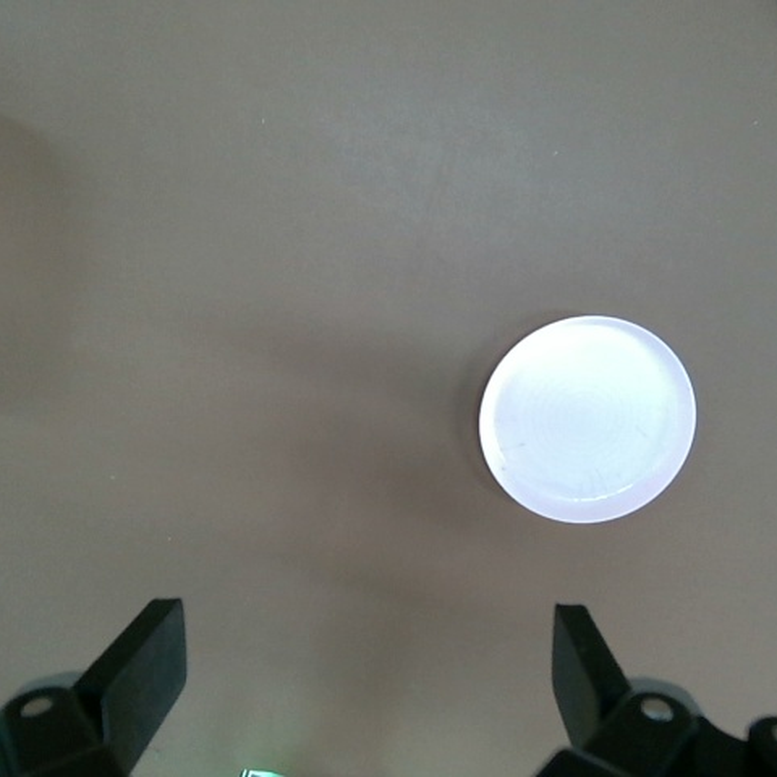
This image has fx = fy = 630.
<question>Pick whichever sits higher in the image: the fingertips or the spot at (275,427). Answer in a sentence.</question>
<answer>In the image, the spot at (275,427) appears higher than the fingertips.</answer>
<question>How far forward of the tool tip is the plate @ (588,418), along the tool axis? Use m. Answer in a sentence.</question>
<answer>The plate @ (588,418) lies ahead of the gripper tips, along the gripper axis, by 0.392 metres.</answer>
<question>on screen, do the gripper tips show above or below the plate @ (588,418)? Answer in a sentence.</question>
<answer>In the picture, the gripper tips are below the plate @ (588,418).</answer>
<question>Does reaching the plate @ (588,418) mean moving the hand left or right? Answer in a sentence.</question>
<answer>From the hand's current position, the plate @ (588,418) is to the right.</answer>
